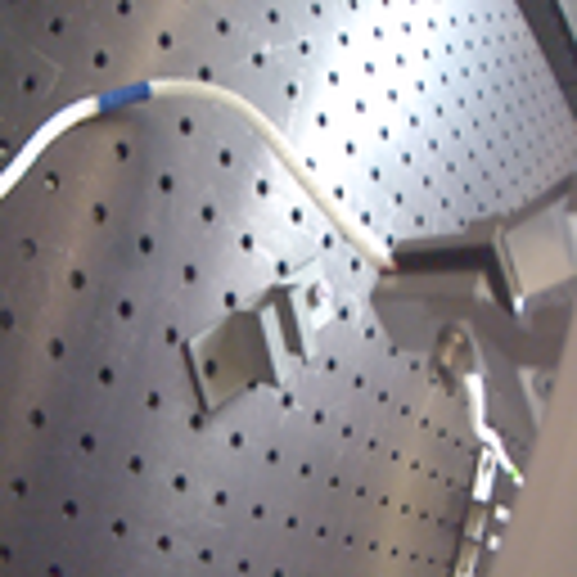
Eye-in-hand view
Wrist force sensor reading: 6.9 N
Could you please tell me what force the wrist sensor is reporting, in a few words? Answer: It reads 6.9 N.
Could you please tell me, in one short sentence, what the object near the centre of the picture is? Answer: It is a small grey bracket-like piece with a slot in it.
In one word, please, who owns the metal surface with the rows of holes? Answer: Unknown
Estimate how far from the lens the fixture seen at column 259, row 344 is. Answer: approx. 0.227 m
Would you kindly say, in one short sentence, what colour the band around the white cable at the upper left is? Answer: The band around the cable is blue.
